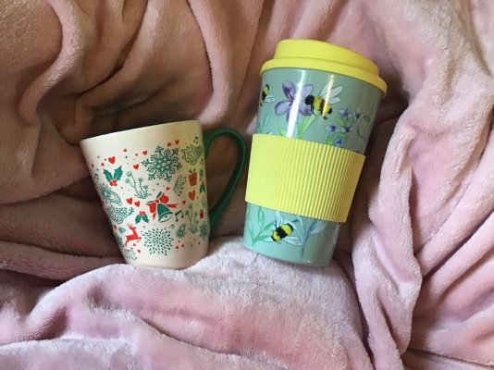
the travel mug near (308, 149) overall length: 15.5 cm
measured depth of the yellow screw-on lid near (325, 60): 64.6 cm
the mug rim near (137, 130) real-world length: 8.4 cm
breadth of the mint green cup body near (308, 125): 7.5 cm
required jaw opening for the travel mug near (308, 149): 8.0 cm
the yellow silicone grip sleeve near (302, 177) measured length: 7.6 cm
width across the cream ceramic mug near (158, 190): 10.3 cm
